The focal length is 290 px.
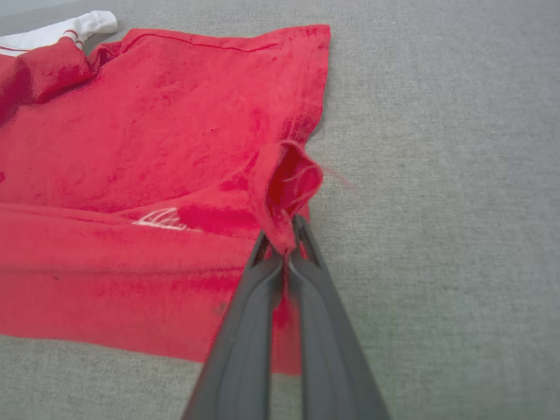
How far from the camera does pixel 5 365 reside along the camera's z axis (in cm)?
14.5

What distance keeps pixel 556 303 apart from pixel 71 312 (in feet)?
0.80

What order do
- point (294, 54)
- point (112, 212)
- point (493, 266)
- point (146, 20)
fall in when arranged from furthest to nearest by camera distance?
point (146, 20)
point (294, 54)
point (112, 212)
point (493, 266)

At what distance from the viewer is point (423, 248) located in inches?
5.71

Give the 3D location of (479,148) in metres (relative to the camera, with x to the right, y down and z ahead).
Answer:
(0.119, -0.037, 0.166)

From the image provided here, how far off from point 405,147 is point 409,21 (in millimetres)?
135

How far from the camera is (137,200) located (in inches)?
6.70

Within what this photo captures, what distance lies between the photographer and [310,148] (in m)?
0.17

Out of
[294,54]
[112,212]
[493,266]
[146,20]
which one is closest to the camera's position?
[493,266]

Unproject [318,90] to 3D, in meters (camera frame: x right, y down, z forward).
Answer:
(0.025, -0.081, 0.189)

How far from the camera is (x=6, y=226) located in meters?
0.16

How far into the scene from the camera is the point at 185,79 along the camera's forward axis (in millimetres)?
211

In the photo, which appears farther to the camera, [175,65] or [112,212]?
[175,65]

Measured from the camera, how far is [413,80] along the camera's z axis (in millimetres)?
194

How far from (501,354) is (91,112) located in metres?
0.29

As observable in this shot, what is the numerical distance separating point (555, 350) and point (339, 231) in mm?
112

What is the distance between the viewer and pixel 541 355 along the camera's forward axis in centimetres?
12.3

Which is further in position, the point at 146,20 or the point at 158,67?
the point at 146,20

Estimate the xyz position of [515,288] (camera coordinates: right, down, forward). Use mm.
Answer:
(114, 38, 134)

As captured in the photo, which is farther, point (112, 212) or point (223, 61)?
point (223, 61)

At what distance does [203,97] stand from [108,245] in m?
0.12

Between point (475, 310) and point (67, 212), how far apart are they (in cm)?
22.3

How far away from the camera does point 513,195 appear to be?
0.15 m
